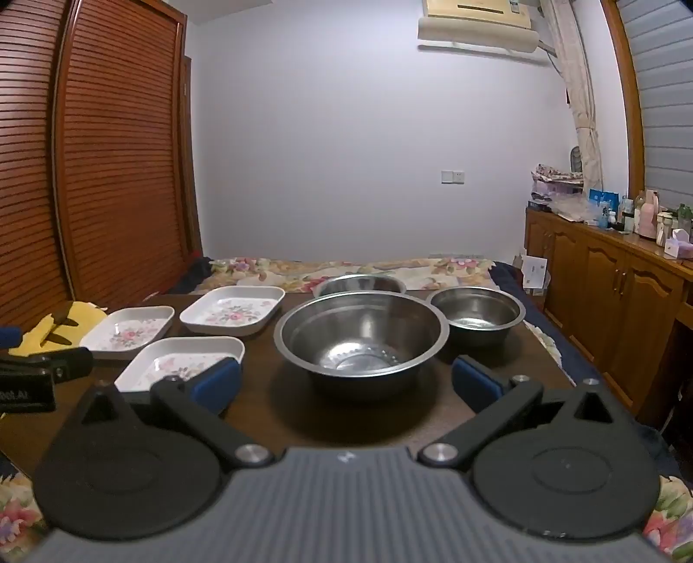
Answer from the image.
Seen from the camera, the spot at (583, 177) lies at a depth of 152.7 cm.
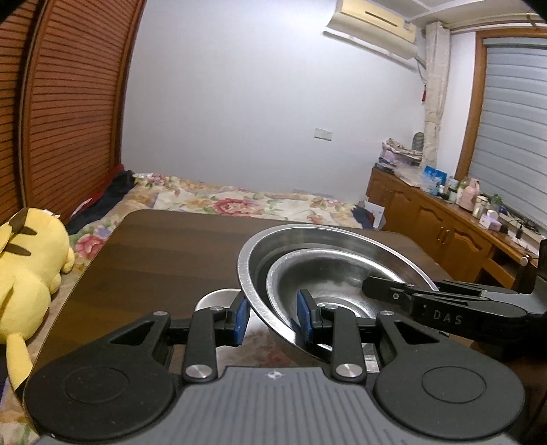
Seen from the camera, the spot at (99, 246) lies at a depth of 64.9 cm.
